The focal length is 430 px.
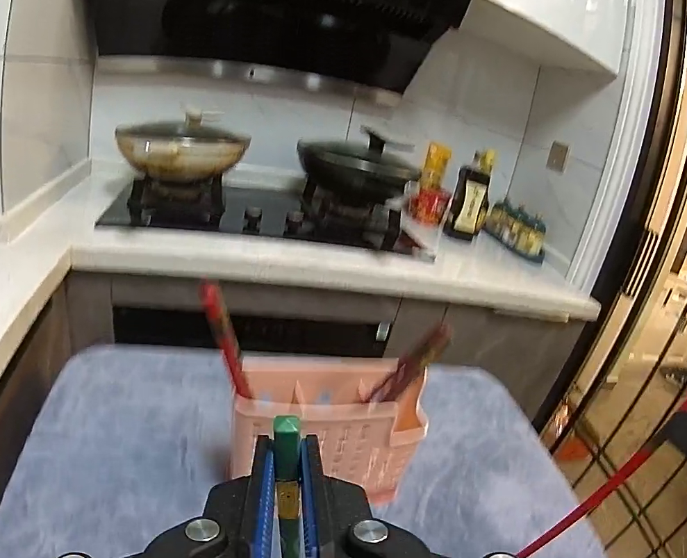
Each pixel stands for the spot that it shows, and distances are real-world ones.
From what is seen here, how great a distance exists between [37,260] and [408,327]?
30.01 inches

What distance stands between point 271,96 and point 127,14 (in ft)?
1.62

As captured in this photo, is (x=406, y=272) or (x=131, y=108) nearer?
(x=406, y=272)

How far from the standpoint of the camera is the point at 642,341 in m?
2.55

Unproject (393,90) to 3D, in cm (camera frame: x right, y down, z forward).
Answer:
(16.1, -56.2, 118.5)

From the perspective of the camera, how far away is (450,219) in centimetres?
122.0

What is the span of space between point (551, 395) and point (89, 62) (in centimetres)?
171.5

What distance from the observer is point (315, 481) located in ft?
0.31

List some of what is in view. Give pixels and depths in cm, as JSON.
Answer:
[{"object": "green chopstick", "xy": [287, 441], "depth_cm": 11.0}, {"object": "blue-grey cloth", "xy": [118, 475], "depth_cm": 36.0}, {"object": "pink utensil holder", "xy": [334, 433], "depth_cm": 34.0}]

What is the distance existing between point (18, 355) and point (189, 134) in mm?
573

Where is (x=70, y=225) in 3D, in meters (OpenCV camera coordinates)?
(-0.552, -0.127, 0.745)

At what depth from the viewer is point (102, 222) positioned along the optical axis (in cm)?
76.4

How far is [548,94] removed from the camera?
4.275ft

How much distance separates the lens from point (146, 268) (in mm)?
717

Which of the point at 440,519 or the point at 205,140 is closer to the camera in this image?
the point at 440,519

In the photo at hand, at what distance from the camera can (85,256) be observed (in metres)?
0.67

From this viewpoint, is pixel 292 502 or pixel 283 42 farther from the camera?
pixel 283 42

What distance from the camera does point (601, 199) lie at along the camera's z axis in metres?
1.07
